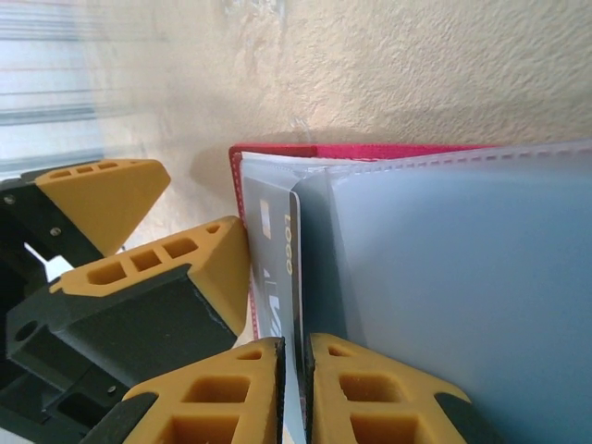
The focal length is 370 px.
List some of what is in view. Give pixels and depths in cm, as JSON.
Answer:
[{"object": "dark card", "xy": [276, 268], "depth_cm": 11.1}]

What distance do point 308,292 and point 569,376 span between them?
0.208 ft

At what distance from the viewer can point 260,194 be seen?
116 mm

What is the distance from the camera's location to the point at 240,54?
0.399ft

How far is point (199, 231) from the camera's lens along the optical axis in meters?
0.128

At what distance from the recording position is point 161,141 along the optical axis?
23.9cm

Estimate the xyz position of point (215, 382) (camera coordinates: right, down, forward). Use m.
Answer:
(-0.016, 0.032, 0.072)

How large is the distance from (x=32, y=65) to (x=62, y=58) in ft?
0.133

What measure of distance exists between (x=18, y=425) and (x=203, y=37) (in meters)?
0.149

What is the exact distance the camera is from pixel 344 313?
0.297 ft

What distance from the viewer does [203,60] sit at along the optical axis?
0.491ft

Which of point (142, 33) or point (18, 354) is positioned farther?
point (142, 33)

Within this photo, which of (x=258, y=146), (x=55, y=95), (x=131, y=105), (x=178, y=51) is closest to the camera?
(x=258, y=146)

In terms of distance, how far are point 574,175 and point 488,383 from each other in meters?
0.037

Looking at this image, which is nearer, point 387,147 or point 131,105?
point 387,147

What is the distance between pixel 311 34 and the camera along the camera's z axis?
89 millimetres

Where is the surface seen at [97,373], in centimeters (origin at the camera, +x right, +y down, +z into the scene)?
(-5.6, 4.4, 10.3)

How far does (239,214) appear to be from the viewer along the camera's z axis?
0.148 metres
